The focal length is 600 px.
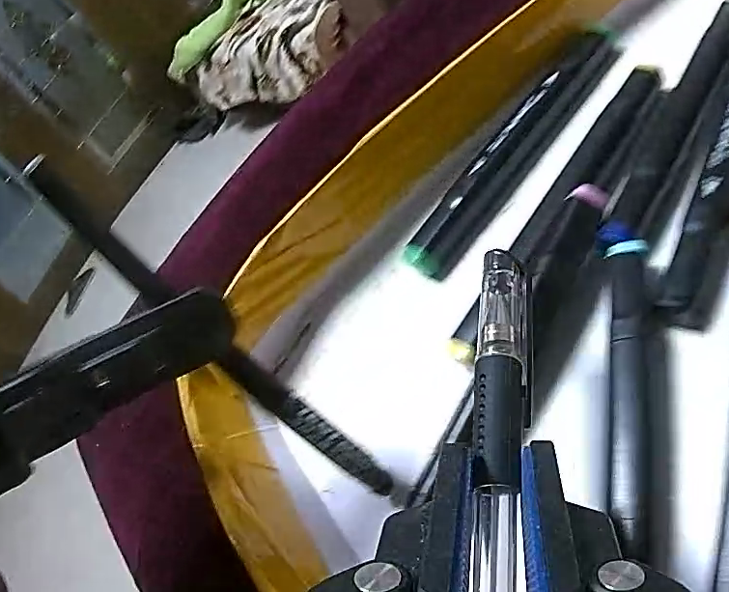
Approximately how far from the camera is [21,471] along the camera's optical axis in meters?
0.108

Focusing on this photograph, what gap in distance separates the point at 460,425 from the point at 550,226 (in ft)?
0.238

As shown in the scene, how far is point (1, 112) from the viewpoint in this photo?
234.2 centimetres

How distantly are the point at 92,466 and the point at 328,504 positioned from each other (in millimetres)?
173

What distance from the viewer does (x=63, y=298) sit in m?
2.713

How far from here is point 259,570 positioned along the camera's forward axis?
0.150m

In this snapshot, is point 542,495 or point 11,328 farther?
point 11,328

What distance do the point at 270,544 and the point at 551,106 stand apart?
0.195m

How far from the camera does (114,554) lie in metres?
1.520

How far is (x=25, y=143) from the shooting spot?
2.469 m

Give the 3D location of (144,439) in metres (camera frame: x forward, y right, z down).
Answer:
(0.275, -0.111, 0.069)

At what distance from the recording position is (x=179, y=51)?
2.183 meters

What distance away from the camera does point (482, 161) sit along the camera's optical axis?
0.732 feet

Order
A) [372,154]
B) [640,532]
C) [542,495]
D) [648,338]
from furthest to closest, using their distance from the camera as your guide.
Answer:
[372,154] > [648,338] > [640,532] > [542,495]

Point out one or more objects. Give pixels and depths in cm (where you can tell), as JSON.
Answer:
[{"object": "clear gel pen", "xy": [501, 317]}, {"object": "green-capped black marker", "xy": [511, 161], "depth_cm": 22.4}, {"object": "black pen", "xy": [303, 415]}]

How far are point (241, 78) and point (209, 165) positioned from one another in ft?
1.719

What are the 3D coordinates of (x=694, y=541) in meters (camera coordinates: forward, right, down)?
(0.121, 0.079, 0.061)

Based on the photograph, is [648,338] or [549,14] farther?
[549,14]
